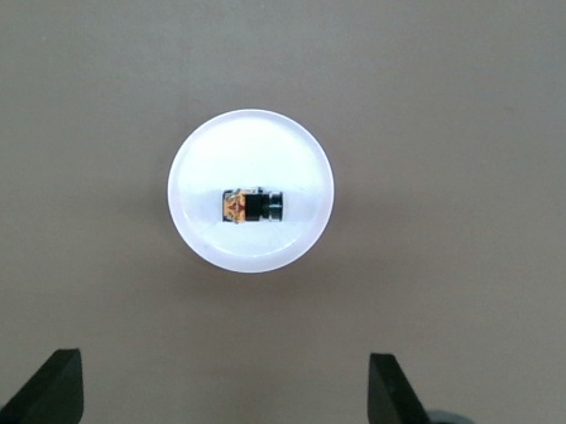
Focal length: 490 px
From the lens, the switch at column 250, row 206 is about 21 inches away.
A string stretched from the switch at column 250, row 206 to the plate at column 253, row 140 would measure 3 inches.
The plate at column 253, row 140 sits 21 inches from the camera.
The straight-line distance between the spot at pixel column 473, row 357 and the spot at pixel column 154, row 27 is 21 inches.
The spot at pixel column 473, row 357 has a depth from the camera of 24 inches.
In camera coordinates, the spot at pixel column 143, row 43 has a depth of 20 inches.
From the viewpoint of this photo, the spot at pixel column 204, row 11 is 20 inches away.
